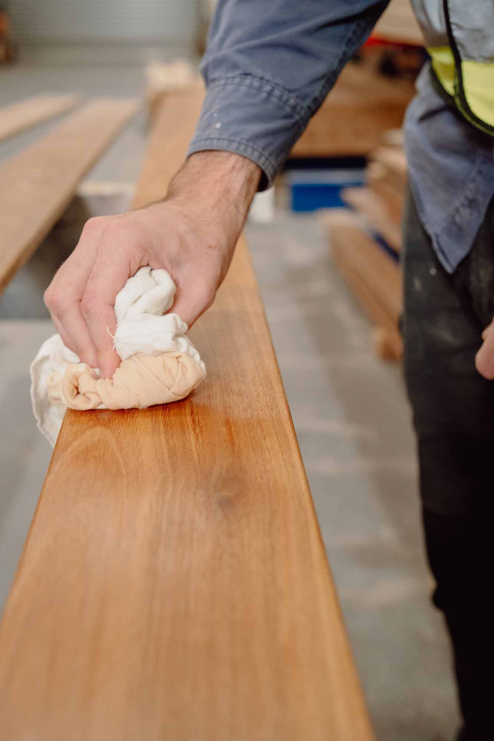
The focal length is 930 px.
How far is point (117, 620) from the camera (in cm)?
67.7
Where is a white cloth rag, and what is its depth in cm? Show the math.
Location: (128, 344)
Edges: (33, 412), (183, 321)
Size in pixels = √((183 − 33)² + (412 − 321)²) = 175 px
Physical size ≈ 15.0 cm
Distance = focal length × physical size ÷ size in pixels = 930 × 15.0 ÷ 175 = 79.7 cm
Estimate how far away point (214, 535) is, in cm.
71.1
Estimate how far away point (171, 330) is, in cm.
79.6
